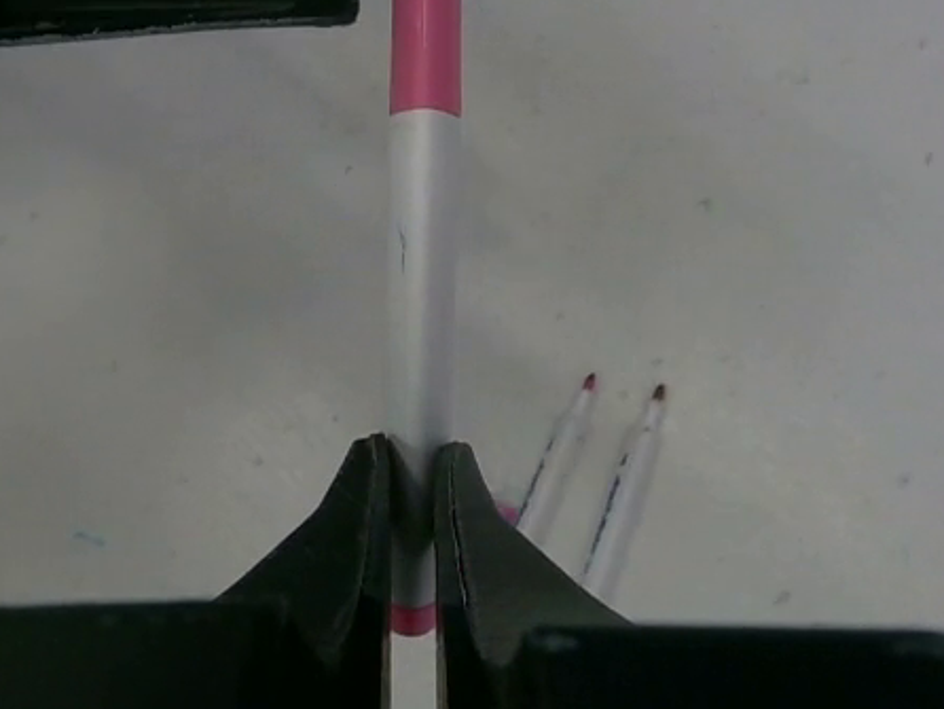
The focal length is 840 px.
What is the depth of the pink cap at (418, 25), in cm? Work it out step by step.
Actual size ≈ 1.2 cm
Edge pixels: (392, 25), (460, 25)
Apparent size = 460 − 392 = 68 px
Depth = focal length × actual size / apparent size = 840 × 1.2 / 68 = 14.8 cm
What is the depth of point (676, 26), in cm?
36.5
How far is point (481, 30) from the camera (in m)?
0.384
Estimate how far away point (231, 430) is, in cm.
37.4
